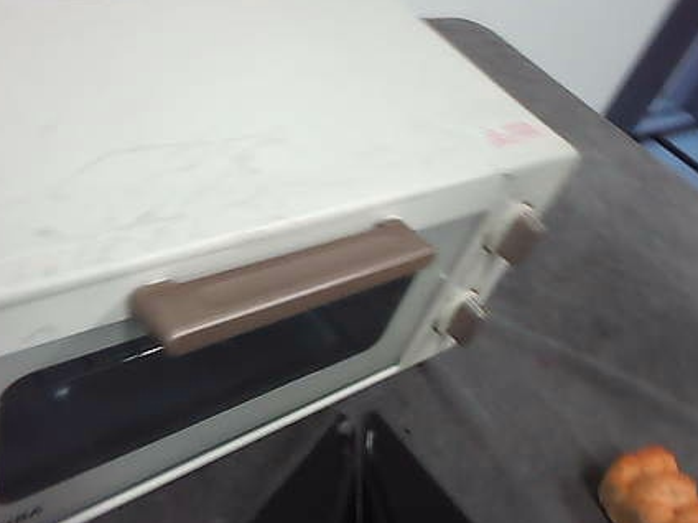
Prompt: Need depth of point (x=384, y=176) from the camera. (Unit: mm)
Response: Point (x=384, y=176) sits about 340 mm away.

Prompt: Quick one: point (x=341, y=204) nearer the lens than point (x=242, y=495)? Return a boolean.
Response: true

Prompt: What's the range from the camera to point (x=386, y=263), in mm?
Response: Approximately 315 mm.

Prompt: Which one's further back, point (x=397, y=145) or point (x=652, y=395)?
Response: Point (x=652, y=395) is further away.

